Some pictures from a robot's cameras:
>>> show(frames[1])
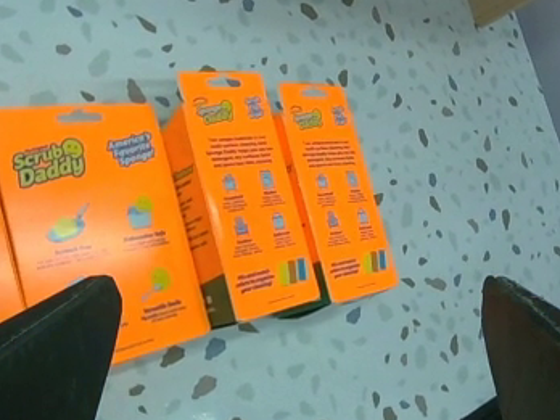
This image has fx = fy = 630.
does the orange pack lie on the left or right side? left
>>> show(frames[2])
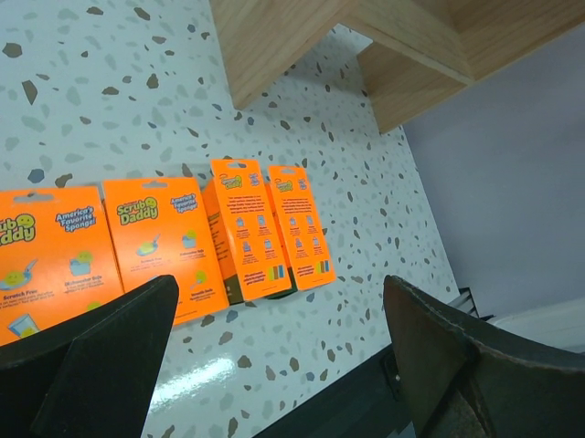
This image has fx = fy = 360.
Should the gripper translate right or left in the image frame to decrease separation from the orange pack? left
